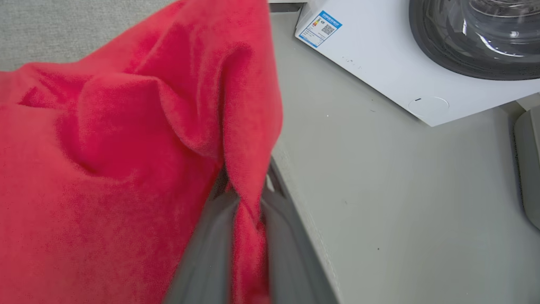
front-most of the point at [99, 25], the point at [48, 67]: point at [48, 67]
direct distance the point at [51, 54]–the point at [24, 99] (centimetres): 3.5
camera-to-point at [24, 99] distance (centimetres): 14.3
